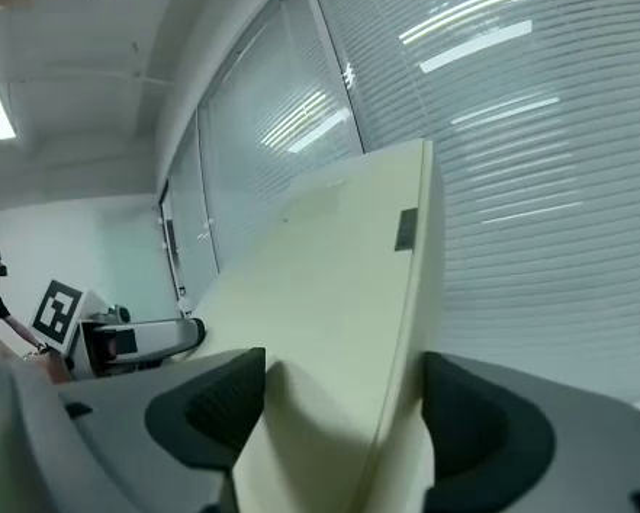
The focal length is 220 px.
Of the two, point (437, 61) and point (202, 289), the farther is point (202, 289).
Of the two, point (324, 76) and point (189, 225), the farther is point (189, 225).
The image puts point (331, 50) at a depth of 494 mm.
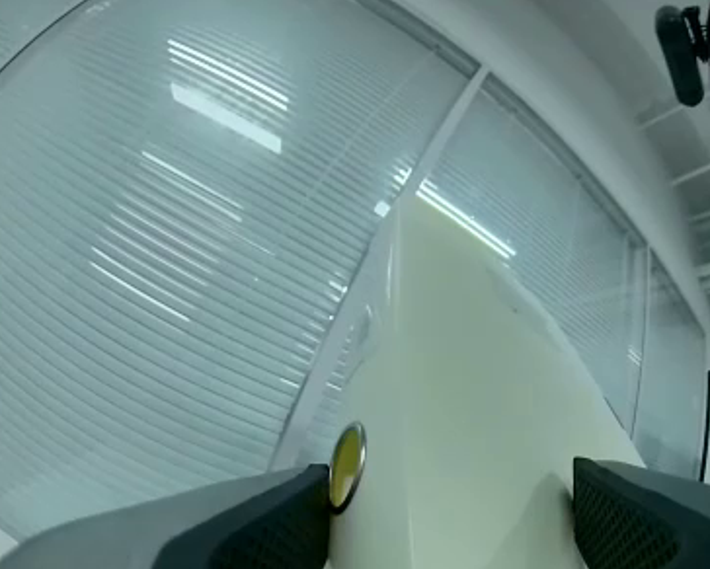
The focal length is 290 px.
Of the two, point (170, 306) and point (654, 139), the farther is point (654, 139).
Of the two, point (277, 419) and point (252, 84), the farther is point (252, 84).
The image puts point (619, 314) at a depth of 810 mm.
